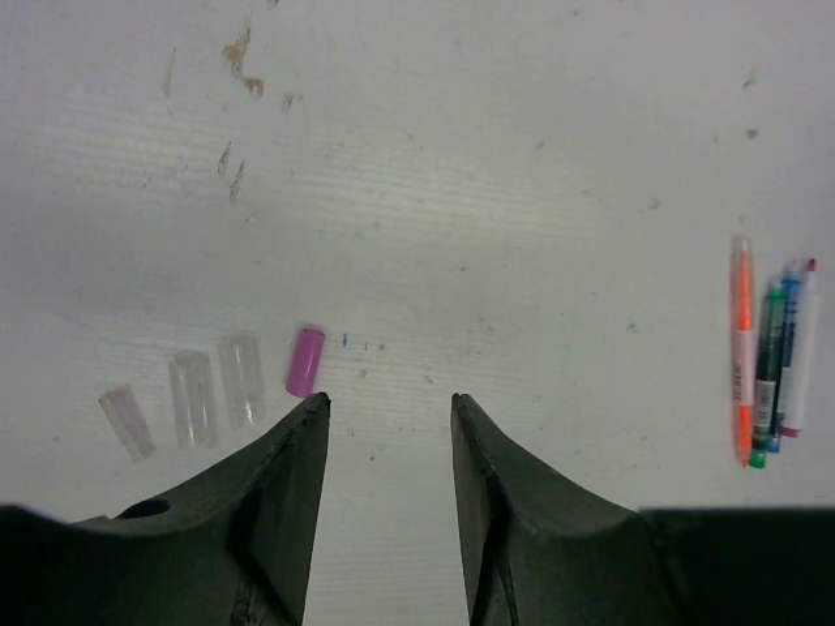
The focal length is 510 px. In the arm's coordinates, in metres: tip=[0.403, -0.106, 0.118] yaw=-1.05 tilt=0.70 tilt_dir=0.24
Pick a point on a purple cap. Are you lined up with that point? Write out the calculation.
Purple cap: at (311, 339)
Spot straight below the gripper: (357, 332)
Gap right in the image ≈ -0.022 m
Gap up in the image ≈ -0.001 m
Image right, in the arm's axes = (cos(yaw), sin(yaw)) = (cos(-1.05), sin(-1.05)) = (0.498, -0.867)
Image up, in the arm's axes = (-sin(yaw), cos(yaw)) = (0.867, 0.498)
Move = gap right × image right + gap up × image up = -0.022 × (0.498, -0.867) + (-0.001) × (0.867, 0.498) = (-0.012, 0.019) m
Goal = tip + move = (0.403, -0.106) + (-0.012, 0.019) = (0.391, -0.087) m
Distance to move = √((-0.012)² + 0.019²) = 0.022 m
Lined up (within 0.02 m)? 0.022 ≥ 0.02, so no
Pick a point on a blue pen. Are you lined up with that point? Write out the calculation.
Blue pen: at (792, 277)
Spot straight below the gripper: (357, 332)
Gap right in the image ≈ 0.256 m
Gap up in the image ≈ 0.025 m
Image right, in the arm's axes = (cos(yaw), sin(yaw)) = (cos(-1.05), sin(-1.05)) = (0.498, -0.867)
Image up, in the arm's axes = (-sin(yaw), cos(yaw)) = (0.867, 0.498)
Move = gap right × image right + gap up × image up = 0.256 × (0.498, -0.867) + 0.025 × (0.867, 0.498) = (0.149, -0.210) m
Goal = tip + move = (0.403, -0.106) + (0.149, -0.210) = (0.552, -0.316) m
Distance to move = √(0.149² + (-0.210)²) = 0.257 m
Lined up (within 0.02 m)? 0.257 ≥ 0.02, so no
